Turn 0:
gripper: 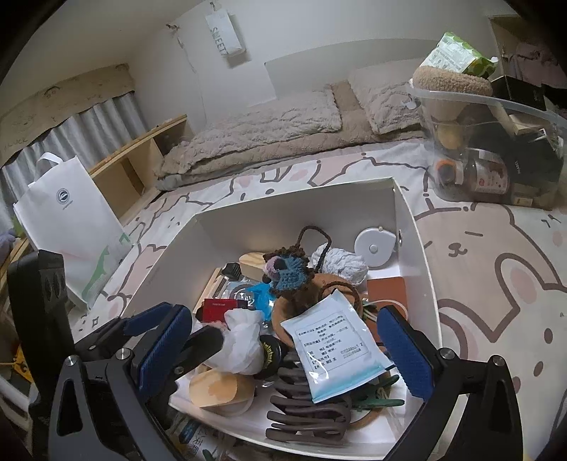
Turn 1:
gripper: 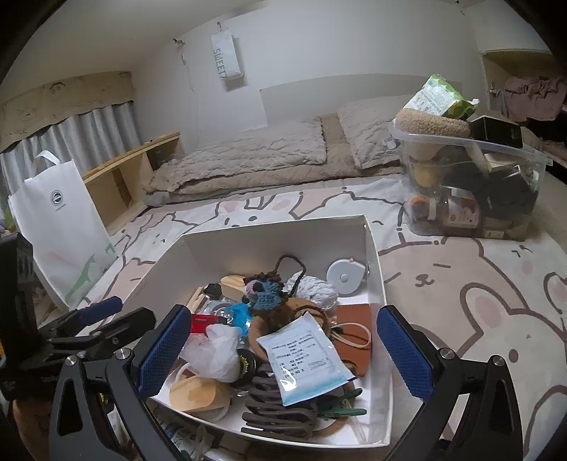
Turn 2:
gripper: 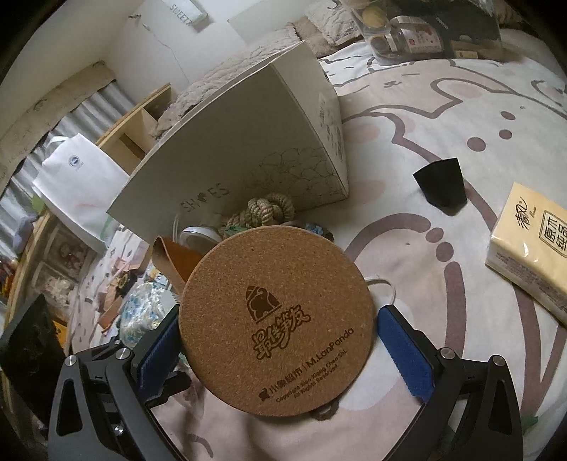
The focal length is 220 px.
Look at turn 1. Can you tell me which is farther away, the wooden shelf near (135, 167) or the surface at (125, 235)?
The wooden shelf near (135, 167)
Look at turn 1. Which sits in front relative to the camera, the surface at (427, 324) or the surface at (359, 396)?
The surface at (359, 396)
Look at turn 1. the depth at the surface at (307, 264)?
33.2 cm
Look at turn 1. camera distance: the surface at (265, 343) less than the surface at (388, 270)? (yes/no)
Yes
